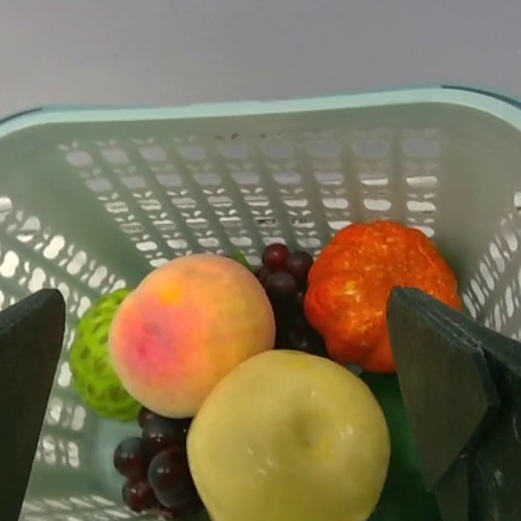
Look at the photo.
Q1. For alignment with the larger yellow fruit seen at 300,506, what lateral step should the arm take?
A1. Around 0.023 m right.

